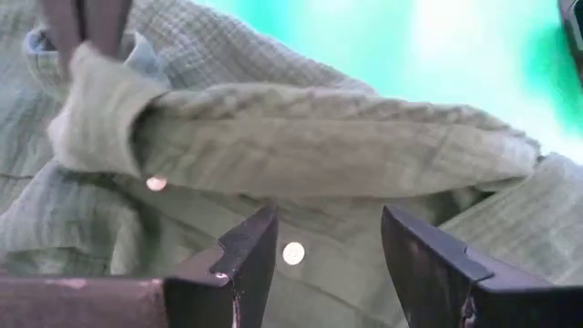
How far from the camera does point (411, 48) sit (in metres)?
0.22

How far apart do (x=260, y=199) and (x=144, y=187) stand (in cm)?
6.7

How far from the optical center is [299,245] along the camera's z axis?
0.16 metres

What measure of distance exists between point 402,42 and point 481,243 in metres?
0.15

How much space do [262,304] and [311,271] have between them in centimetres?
7.9

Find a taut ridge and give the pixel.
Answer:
(318, 137)

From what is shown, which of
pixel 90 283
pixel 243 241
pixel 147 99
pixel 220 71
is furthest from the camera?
pixel 220 71

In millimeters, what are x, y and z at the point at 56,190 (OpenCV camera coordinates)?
(-114, 12, 140)

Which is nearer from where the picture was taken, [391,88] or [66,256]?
[66,256]

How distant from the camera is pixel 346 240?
16.0 cm

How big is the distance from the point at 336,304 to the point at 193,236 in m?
0.09

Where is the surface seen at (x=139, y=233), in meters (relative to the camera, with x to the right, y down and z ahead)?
(-0.083, 0.036, 0.158)

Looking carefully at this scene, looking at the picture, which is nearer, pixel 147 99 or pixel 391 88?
pixel 147 99

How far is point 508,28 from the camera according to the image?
22.3 cm

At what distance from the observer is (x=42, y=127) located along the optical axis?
18.9 cm

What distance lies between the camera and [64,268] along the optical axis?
0.471 ft

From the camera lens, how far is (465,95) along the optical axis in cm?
20.4

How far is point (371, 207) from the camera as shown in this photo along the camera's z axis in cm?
16.3
